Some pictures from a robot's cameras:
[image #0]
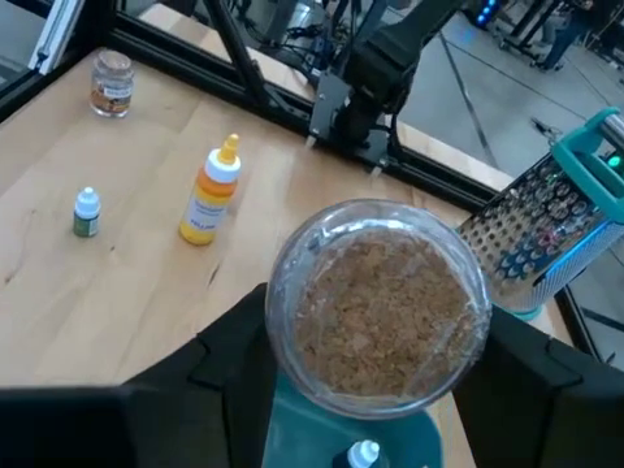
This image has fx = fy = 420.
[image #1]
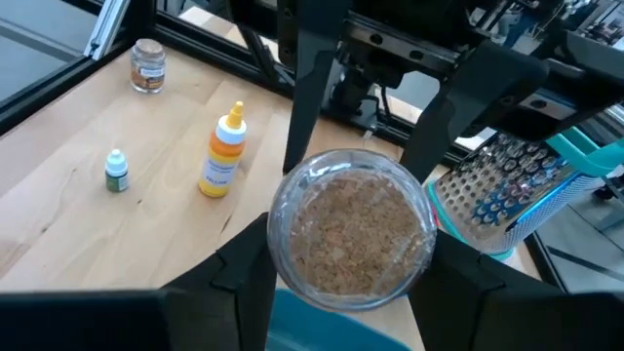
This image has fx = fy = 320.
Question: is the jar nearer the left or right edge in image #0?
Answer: left

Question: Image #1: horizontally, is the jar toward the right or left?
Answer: left

